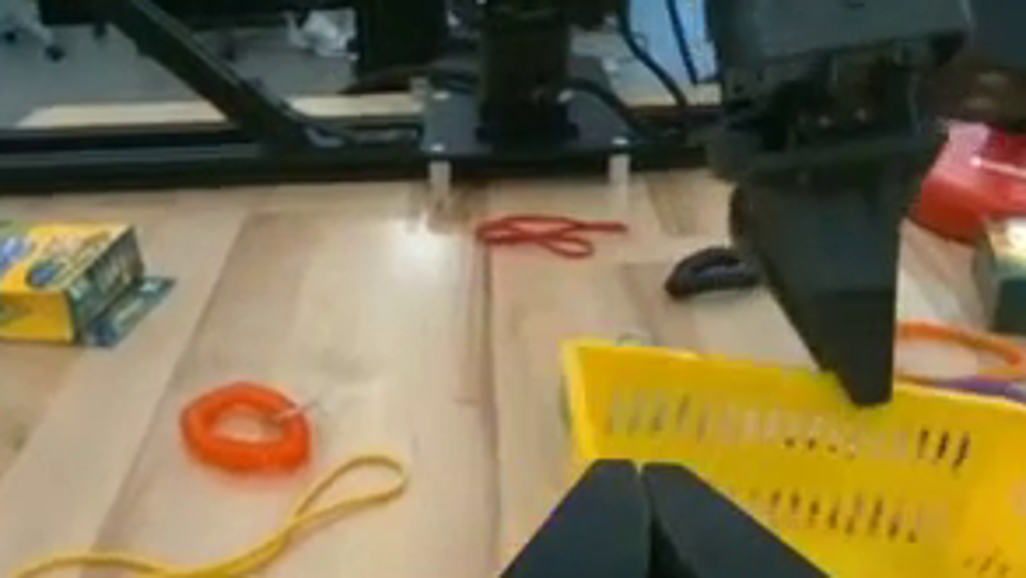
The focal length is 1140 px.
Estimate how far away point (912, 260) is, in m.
0.579
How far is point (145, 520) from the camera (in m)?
0.397
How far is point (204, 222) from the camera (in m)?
0.637
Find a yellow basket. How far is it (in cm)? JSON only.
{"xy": [933, 495], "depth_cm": 34.7}
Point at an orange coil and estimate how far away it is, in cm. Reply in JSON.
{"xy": [243, 397], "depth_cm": 45.8}
